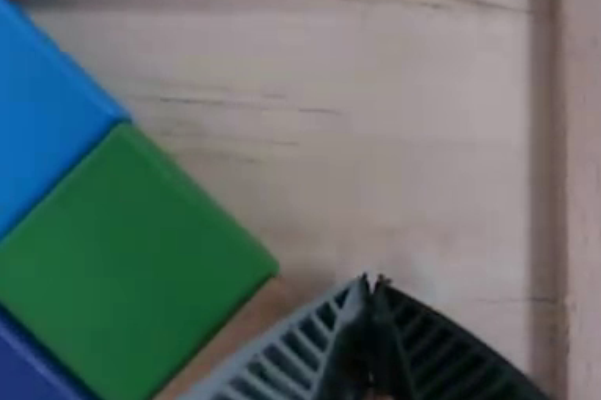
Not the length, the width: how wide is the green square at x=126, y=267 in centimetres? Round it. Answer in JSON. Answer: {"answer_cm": 3}
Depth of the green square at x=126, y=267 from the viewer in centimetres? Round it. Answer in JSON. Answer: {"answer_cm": 11}
